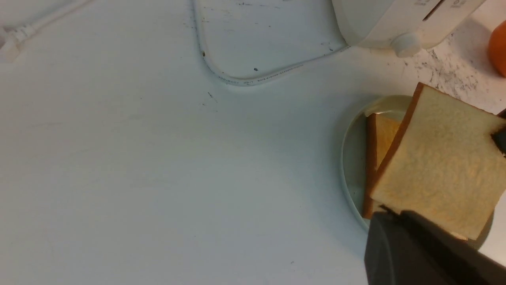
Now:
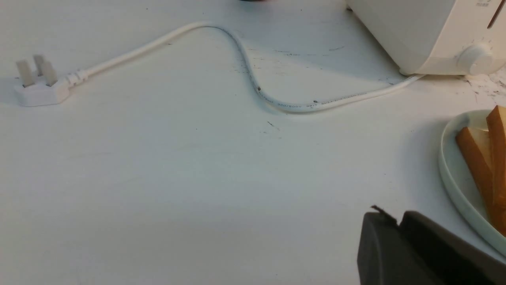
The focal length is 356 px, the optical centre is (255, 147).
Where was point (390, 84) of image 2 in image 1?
[330, 51]
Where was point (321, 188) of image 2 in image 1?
[239, 163]
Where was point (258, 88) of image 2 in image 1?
[203, 53]
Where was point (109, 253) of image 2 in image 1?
[65, 218]
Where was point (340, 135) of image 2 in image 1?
[269, 110]
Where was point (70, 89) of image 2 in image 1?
[19, 46]
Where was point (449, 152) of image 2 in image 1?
[354, 133]
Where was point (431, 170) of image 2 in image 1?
[333, 148]
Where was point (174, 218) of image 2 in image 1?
[117, 189]
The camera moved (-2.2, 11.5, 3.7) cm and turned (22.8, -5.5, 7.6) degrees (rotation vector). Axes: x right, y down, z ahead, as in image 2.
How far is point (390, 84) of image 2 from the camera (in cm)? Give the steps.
Match in image 1: (330, 51)
Lens distortion: small
Corrected for the turn = (330, 51) rotated by (-22.8, 5.5, -7.6) degrees = (360, 183)
Disparity in y = 183 - 84 = 99 px
Pixels from centre = 183 - 147 = 36 px
Depth = (focal length * move down - pixels from centre * move ahead) / disparity = (356 * 11.5 - 36 * 3.7) / 99 = (4094 - 133.2) / 99 = 3960.8 / 99 = 40.0 cm
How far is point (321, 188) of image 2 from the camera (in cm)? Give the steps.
Match in image 1: (239, 163)
Lens distortion: small
Corrected for the turn = (239, 163) rotated by (-22.8, 5.5, -7.6) degrees = (286, 315)
Disparity in y = 315 - 188 = 127 px
Pixels from centre = 315 - 147 = 168 px
Depth = (focal length * move down - pixels from centre * move ahead) / disparity = (356 * 11.5 - 168 * 3.7) / 127 = (4094 - 621.6) / 127 = 3472.4 / 127 = 27.3 cm
